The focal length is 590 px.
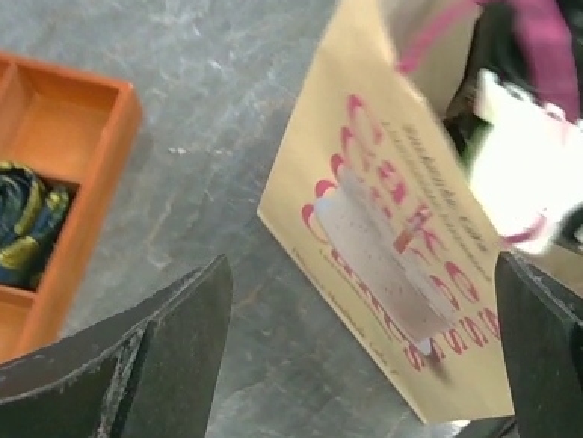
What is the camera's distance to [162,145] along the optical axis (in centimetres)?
51.3

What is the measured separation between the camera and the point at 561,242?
231mm

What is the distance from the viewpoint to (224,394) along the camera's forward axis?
1.457 feet

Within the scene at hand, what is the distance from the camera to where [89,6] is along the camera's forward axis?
1.834 ft

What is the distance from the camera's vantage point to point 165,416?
10.6cm

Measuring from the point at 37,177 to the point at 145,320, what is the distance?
36.4 cm

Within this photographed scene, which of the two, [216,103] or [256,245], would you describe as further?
[216,103]

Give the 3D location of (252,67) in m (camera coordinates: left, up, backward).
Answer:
(0.034, 0.139, -0.545)

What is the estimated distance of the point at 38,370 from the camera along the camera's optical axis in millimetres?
86

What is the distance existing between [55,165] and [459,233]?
14.49 inches

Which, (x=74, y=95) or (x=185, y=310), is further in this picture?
(x=74, y=95)

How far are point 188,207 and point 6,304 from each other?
0.14 meters

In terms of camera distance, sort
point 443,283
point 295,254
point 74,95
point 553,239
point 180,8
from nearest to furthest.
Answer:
1. point 553,239
2. point 443,283
3. point 295,254
4. point 74,95
5. point 180,8

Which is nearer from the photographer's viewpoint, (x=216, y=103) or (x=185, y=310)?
(x=185, y=310)

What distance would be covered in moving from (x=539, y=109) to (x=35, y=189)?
0.34 meters

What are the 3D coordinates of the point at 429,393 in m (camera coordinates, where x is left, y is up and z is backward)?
(-0.091, -0.114, -0.384)

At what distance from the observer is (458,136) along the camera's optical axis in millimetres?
268

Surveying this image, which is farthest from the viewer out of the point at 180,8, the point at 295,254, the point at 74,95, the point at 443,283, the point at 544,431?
the point at 180,8

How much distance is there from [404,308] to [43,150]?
0.33 metres

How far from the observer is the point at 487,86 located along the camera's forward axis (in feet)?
0.82

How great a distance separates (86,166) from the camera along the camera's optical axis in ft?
1.63

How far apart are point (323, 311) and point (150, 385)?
0.38m

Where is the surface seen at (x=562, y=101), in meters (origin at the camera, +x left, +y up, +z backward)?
(-0.124, 0.054, -0.255)
